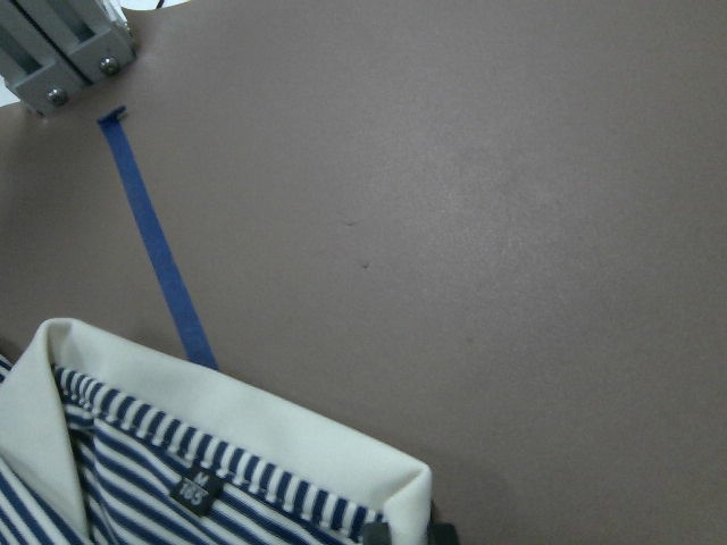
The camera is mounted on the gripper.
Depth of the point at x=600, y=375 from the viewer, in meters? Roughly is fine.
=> about 0.17 meters
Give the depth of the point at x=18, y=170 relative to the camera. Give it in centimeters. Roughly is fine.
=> about 28 centimeters
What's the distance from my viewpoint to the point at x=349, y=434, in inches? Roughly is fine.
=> about 7 inches
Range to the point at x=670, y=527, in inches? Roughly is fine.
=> about 6 inches
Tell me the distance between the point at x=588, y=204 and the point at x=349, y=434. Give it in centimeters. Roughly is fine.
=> about 12 centimeters
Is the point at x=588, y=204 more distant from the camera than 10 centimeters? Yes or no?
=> yes
